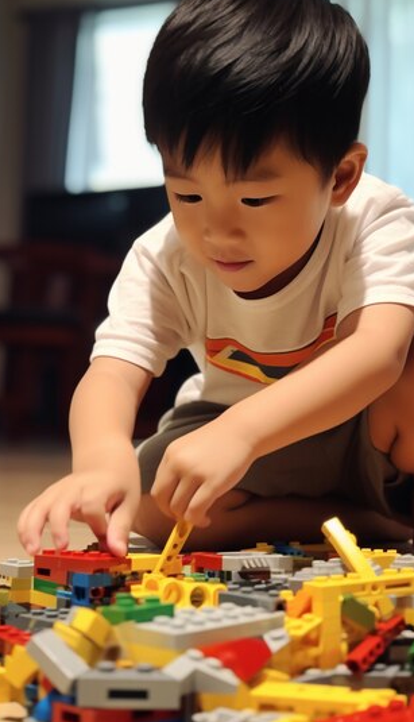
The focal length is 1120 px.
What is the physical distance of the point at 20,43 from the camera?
5517mm

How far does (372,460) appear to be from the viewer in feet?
3.75

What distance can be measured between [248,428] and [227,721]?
1.05 feet

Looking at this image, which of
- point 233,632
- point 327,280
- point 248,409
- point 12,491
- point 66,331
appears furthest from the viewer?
point 66,331

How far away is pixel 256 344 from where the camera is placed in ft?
3.65

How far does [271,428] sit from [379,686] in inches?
10.5

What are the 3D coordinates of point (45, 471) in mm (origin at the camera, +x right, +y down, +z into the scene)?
(-364, 249, 2515)

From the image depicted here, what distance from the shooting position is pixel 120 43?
17.1 feet

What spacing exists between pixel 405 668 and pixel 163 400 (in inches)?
107

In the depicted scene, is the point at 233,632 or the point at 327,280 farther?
the point at 327,280

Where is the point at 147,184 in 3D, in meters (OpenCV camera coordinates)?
(-0.27, -0.80, 5.08)

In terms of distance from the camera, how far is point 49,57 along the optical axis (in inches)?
210

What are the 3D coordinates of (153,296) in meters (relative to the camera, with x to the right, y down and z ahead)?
(-0.05, -0.06, 1.11)

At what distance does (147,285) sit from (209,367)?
0.41ft

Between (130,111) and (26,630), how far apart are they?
4.68 metres

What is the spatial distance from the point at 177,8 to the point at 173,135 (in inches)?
5.8

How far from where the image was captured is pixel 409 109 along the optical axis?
4714 millimetres

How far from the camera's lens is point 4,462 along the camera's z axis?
2869 mm

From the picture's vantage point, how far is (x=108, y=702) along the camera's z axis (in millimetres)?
523

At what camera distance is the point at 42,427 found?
4.57 m

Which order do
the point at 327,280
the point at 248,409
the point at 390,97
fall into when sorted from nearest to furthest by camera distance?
1. the point at 248,409
2. the point at 327,280
3. the point at 390,97

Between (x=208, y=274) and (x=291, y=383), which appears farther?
(x=208, y=274)

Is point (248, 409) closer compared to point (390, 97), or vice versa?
point (248, 409)
